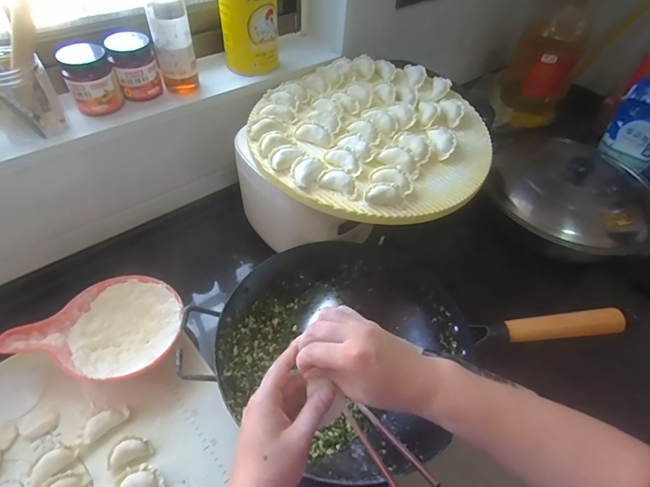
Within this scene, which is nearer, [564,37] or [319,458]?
[319,458]

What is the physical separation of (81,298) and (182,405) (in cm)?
22.9

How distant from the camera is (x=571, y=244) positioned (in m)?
0.657

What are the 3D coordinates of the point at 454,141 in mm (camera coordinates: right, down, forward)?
(204, -161, 608)

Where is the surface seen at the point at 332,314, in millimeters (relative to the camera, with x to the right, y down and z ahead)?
(6, 61, 330)

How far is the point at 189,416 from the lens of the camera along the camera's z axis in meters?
0.532

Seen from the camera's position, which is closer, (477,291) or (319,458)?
(319,458)

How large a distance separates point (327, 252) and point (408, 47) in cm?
95.2

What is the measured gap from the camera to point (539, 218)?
2.288 feet

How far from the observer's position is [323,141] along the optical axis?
60.5 cm

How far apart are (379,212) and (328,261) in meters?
0.157

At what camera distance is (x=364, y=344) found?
300 millimetres

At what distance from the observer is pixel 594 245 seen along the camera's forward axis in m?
0.651

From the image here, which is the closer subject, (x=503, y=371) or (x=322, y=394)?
(x=322, y=394)

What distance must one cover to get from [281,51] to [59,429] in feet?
2.652

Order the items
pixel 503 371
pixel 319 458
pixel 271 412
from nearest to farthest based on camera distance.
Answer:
pixel 271 412 → pixel 319 458 → pixel 503 371

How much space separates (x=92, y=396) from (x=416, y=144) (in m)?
0.598

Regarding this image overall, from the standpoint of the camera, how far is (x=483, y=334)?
53.3 cm

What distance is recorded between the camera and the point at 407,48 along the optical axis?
1272mm

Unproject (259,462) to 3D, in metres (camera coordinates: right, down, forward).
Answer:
(-0.048, 0.161, 0.282)

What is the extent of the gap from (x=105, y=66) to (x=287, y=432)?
587mm

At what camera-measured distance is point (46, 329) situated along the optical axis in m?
0.546

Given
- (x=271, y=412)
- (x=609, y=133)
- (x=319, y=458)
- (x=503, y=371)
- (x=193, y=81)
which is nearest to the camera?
(x=271, y=412)
